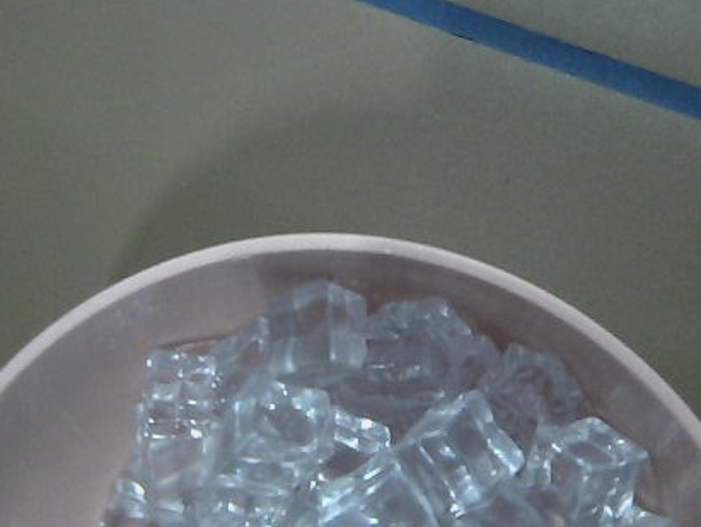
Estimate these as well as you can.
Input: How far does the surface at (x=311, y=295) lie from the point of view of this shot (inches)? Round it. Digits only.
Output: 8
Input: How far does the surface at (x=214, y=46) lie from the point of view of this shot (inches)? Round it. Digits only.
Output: 11
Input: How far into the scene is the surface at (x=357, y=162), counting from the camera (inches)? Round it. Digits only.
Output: 11
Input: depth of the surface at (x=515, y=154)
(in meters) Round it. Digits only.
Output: 0.26
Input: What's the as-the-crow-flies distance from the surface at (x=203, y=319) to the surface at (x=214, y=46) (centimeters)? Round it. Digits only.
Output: 11
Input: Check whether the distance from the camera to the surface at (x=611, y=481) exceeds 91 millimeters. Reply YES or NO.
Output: YES
